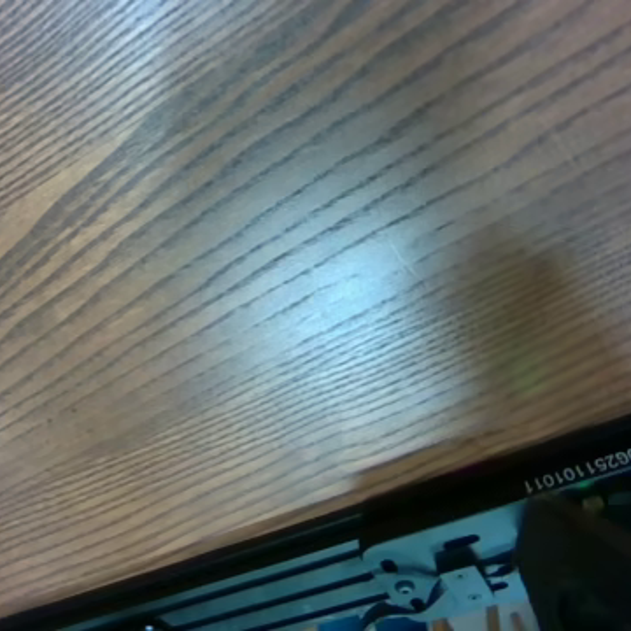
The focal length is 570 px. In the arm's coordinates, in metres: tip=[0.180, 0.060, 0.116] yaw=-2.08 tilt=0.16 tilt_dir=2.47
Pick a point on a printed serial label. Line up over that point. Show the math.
Printed serial label: pixel (595, 467)
Where the gripper would land: (264, 212)
Offset right in the picture ≈ 0.135 m
Offset up in the picture ≈ -0.096 m
Picture right, in the arm's axes = (cos(yaw), sin(yaw)) = (cos(-2.08), sin(-2.08)) = (-0.487, -0.873)
Picture up, in the arm's axes = (-sin(yaw), cos(yaw)) = (0.873, -0.487)
Move = offset right * picture right + offset up * picture up = 0.135 * (-0.487, -0.873) + (-0.096) * (0.873, -0.487) = (-0.150, -0.071) m
New position = tip + move = (0.180, 0.060) + (-0.150, -0.071) = (0.030, -0.011) m
Distance to move = sqrt((-0.150)^2 + (-0.071)^2) = 0.166 m
Already lined up (within 0.02 m)? 0.166 >= 0.02, so no
